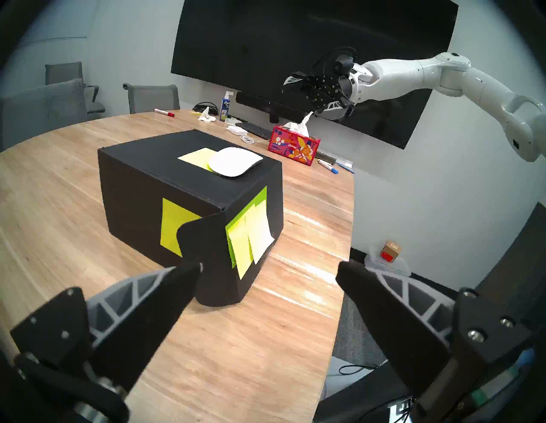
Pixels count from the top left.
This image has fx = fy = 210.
further back: pixel (236, 78) or the box at (147, 191) - pixel (236, 78)
pixel (122, 249) observed depth - 0.312 meters
farther from camera (pixel (182, 44) vs pixel (270, 352)) - pixel (182, 44)
